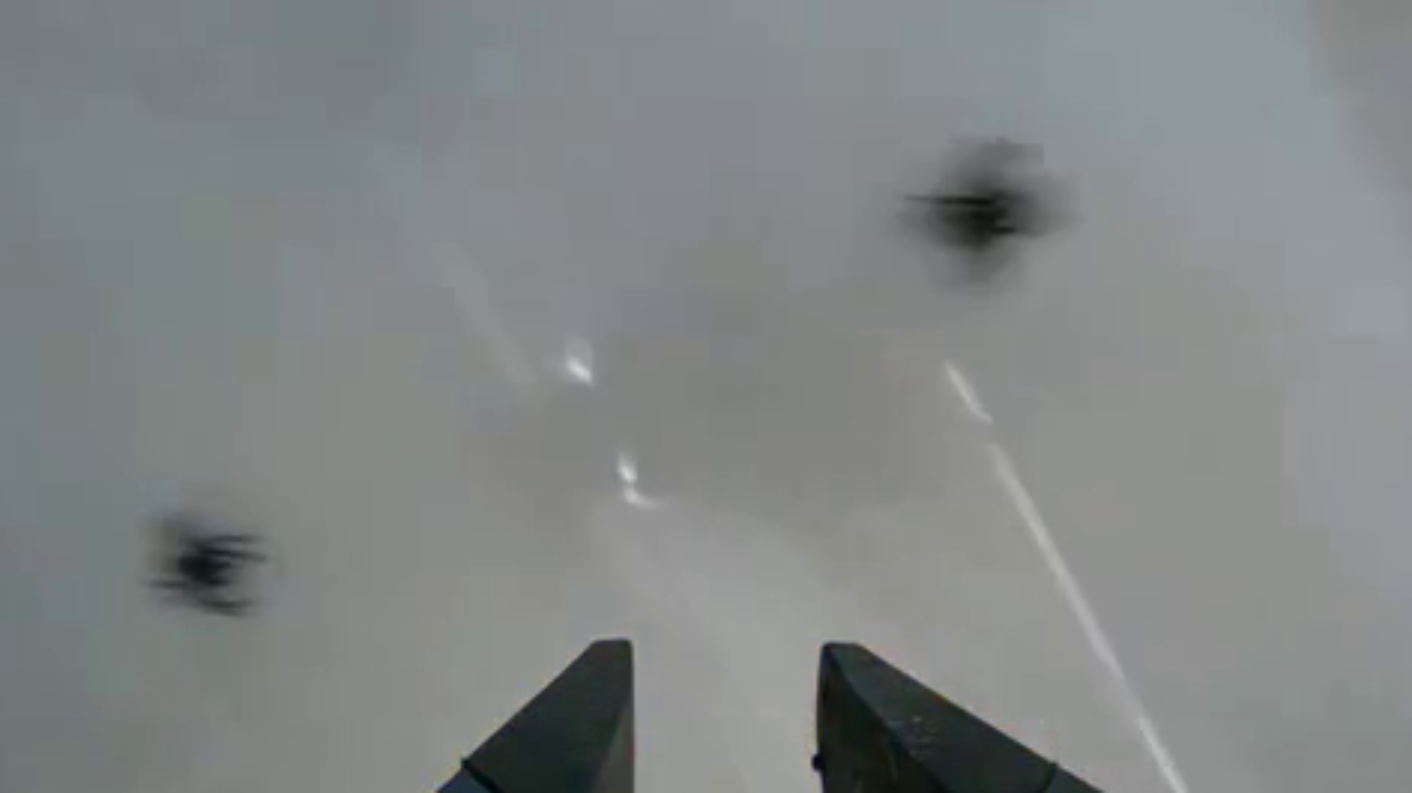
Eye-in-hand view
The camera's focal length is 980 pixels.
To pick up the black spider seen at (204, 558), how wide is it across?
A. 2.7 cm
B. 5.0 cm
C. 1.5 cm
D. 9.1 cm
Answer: A.
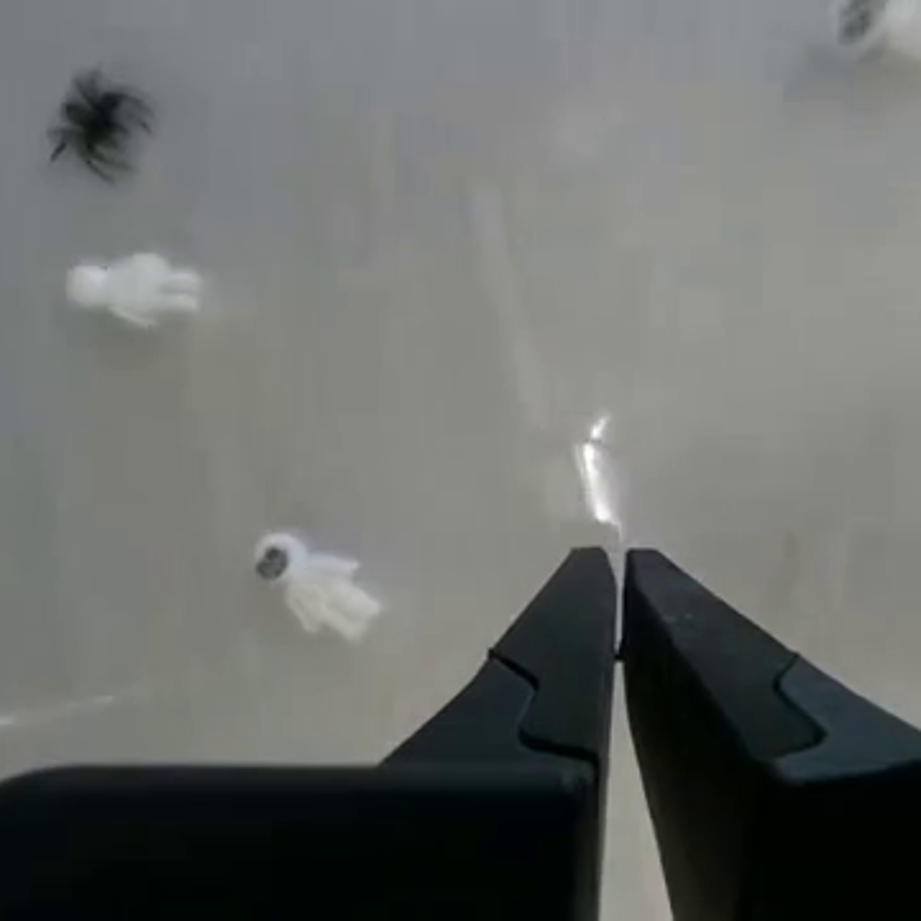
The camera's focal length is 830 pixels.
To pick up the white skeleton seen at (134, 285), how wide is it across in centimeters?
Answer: 2.0 cm
